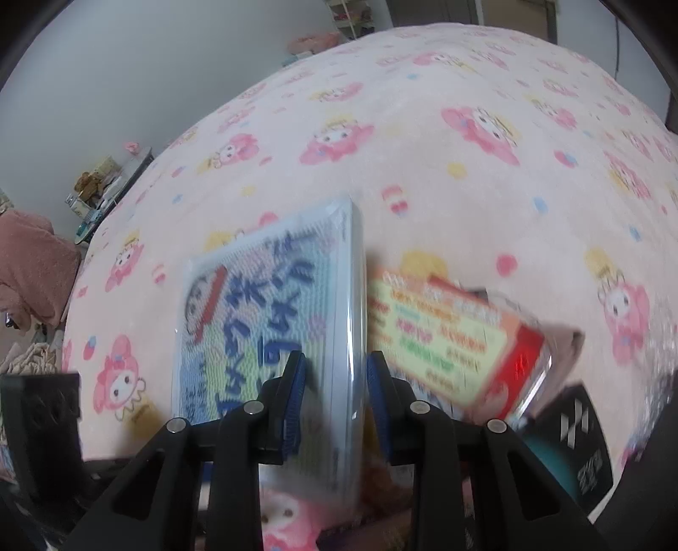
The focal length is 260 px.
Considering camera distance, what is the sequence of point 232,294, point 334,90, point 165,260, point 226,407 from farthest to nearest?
point 334,90, point 165,260, point 232,294, point 226,407

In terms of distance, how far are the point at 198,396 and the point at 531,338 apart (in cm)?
19.1

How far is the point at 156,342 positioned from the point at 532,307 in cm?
27.6

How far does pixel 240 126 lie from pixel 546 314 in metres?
0.412

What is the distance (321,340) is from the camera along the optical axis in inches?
4.53

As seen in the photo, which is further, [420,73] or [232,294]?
[420,73]

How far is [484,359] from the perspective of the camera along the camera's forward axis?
0.107m

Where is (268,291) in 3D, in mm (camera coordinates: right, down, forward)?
(-35, 2, 138)

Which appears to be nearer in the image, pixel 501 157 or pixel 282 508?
pixel 282 508

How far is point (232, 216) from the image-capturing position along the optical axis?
21.1 cm

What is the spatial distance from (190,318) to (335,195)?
0.138 m

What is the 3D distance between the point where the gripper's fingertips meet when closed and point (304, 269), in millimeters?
49

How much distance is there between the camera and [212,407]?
0.128 m

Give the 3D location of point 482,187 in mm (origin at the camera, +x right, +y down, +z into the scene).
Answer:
(108, -73, 158)

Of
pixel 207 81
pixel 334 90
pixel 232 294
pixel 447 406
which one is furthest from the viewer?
pixel 207 81

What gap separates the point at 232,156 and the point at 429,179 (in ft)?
0.741

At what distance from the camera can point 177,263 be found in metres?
0.205

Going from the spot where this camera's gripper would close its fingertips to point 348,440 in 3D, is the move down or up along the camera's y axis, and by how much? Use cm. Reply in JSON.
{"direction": "down", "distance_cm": 2.6}

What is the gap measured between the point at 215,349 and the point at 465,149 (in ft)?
0.763

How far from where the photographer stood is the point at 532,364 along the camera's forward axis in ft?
0.323

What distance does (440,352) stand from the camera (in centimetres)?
11.6

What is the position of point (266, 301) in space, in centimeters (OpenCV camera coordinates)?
(-3.6, 0.7, 13.6)

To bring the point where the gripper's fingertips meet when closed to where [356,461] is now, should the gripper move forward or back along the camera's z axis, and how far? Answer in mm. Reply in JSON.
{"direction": "back", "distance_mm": 37}

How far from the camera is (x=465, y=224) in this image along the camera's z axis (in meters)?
0.155

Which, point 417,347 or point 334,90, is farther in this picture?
point 334,90

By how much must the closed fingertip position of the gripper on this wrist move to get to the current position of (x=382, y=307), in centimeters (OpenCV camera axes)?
(2.4, -2.7, 0.5)

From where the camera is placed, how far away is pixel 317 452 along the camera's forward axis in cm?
9.7
